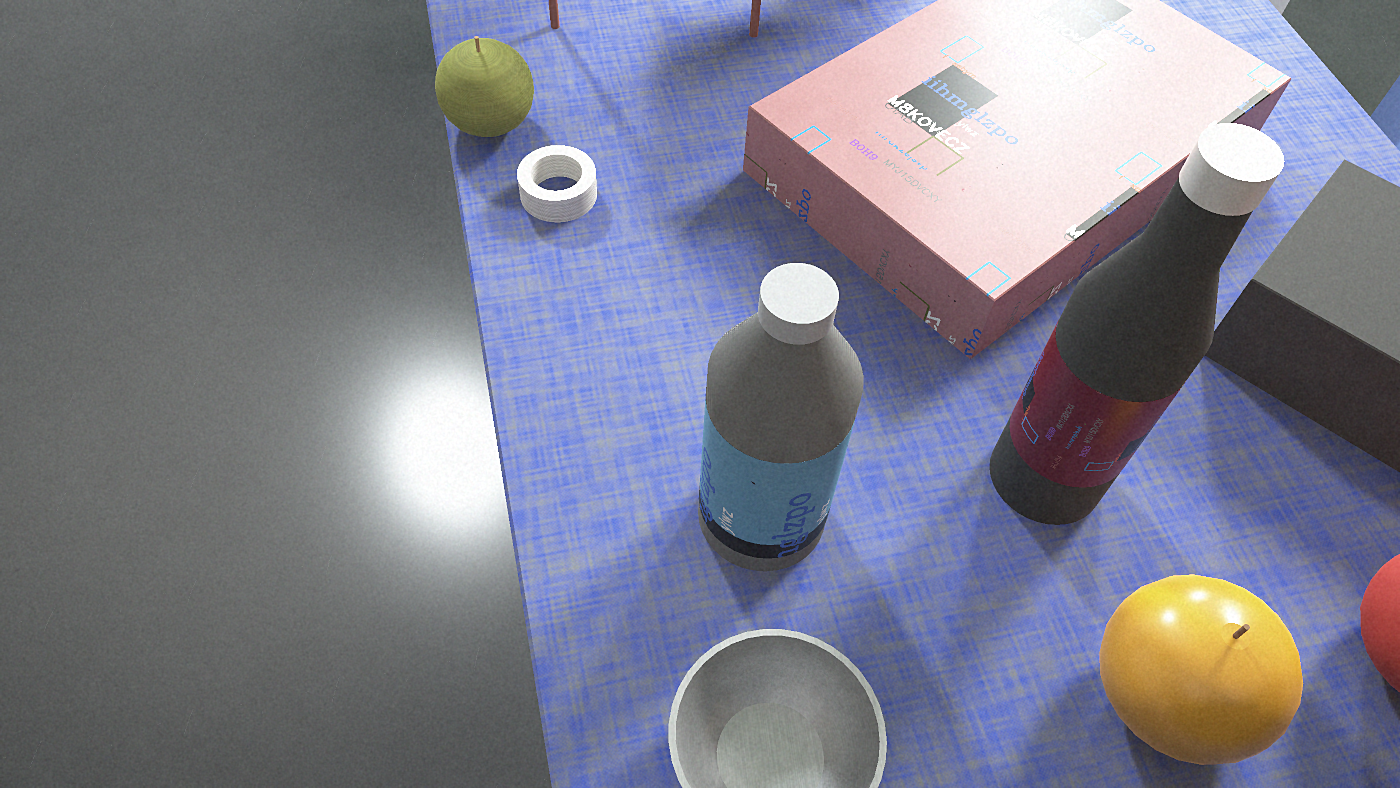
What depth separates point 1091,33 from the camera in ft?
2.29

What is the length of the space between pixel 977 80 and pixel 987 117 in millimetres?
34

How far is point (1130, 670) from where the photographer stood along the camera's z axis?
0.45 meters

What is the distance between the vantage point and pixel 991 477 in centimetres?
56.7

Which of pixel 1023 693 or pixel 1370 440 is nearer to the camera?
pixel 1023 693

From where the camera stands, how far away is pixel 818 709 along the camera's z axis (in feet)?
1.59

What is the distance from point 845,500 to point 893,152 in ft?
0.70

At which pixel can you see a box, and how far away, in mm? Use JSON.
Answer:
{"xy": [999, 146], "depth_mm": 634}

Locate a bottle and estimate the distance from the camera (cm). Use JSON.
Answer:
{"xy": [1131, 335], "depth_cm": 43.3}

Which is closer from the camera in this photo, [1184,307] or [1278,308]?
[1184,307]

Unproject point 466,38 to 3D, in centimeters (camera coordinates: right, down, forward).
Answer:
(-16.7, -25.4, 75.8)

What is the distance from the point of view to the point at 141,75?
1.85 m

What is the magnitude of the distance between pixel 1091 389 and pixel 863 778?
194 millimetres

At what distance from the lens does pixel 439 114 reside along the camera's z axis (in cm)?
182.0

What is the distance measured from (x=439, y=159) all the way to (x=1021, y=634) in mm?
1464

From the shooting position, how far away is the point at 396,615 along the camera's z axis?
130.9 cm

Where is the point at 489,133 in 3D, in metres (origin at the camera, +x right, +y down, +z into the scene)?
(-0.135, -0.167, 0.681)

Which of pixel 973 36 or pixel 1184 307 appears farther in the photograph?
pixel 973 36

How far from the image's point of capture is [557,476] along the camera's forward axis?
22.01 inches
